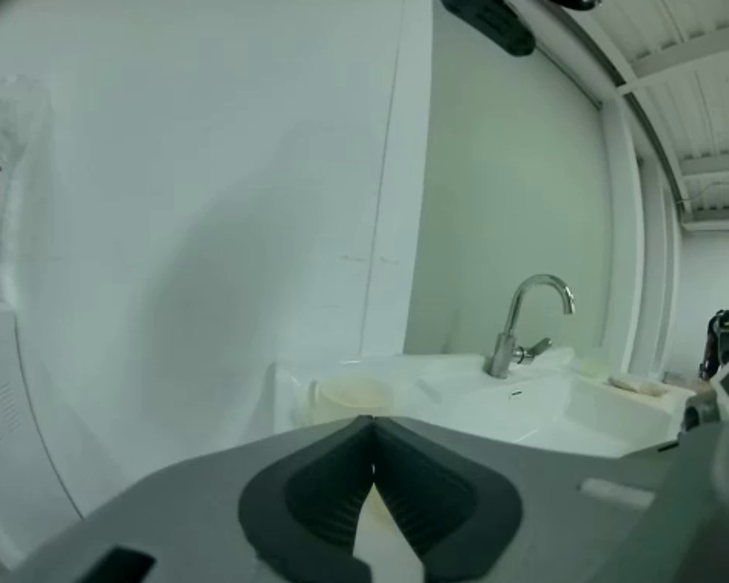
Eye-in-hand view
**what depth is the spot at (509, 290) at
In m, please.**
~0.759 m

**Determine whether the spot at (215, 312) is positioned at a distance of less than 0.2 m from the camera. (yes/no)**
No

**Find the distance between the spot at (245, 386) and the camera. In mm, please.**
~396 mm

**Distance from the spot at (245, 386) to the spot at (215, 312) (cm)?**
~15.0 cm

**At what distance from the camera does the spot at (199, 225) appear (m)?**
~0.363 m

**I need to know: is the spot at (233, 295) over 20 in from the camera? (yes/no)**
No

